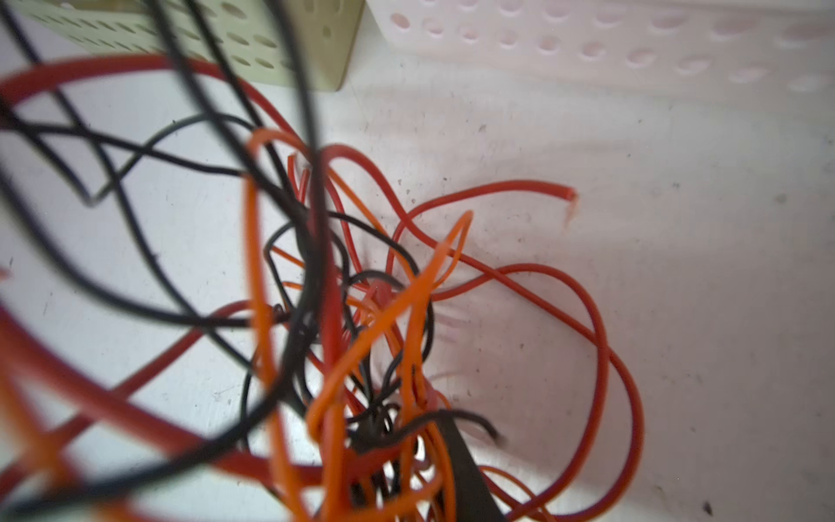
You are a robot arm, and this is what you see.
How much should the claw move across and up or down to aim at the white perforated plastic basket at column 749, row 55? Answer in inches.

You'd go 3.9 inches to the right and 3.9 inches up.

How much should the claw move across and up or down to aim at the pale green perforated plastic basket at column 108, row 26? Answer in inches.

You'd go 5.7 inches to the left and 4.7 inches up.

How far does the hand need to go straight ahead to be even with the pale green perforated plastic basket at column 108, row 26? Answer in inches.

4.7 inches from the fingertips.

